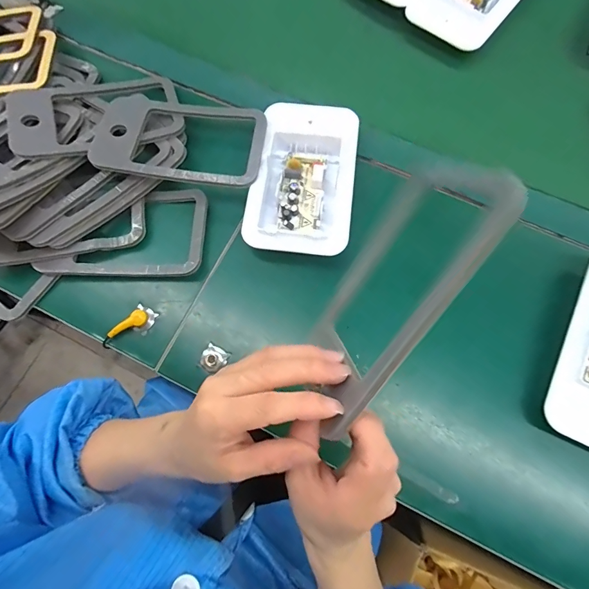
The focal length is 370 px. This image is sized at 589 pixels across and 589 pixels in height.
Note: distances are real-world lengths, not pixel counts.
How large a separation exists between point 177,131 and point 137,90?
0.264 feet

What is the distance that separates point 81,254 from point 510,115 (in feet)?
1.717

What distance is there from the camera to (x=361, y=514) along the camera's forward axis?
0.197m

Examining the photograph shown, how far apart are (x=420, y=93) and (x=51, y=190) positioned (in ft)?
1.487

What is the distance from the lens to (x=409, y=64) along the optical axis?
477 millimetres

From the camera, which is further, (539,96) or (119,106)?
(539,96)

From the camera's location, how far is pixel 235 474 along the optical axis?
8.56 inches

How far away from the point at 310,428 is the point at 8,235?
1.090 feet

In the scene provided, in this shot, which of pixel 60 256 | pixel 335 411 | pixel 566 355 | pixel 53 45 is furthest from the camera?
pixel 53 45

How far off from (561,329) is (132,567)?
0.400 m

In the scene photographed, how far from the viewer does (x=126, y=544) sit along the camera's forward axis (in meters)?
0.253

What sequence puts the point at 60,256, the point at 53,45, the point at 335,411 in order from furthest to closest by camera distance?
the point at 53,45
the point at 60,256
the point at 335,411

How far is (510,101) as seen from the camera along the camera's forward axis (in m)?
0.455

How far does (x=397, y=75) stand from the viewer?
1.603 feet

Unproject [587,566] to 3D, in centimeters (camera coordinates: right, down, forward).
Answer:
(23.8, 22.1, 30.1)

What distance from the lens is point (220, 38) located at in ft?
2.524

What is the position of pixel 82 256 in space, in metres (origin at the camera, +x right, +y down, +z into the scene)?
(-0.215, -0.039, 0.376)

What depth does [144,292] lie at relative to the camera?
378mm

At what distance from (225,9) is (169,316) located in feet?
2.320

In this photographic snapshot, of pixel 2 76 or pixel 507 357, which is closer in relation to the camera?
pixel 507 357

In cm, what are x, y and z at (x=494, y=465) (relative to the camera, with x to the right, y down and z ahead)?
(17.9, 15.3, 33.0)

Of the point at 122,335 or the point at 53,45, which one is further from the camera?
the point at 53,45

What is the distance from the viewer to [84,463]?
0.917 feet
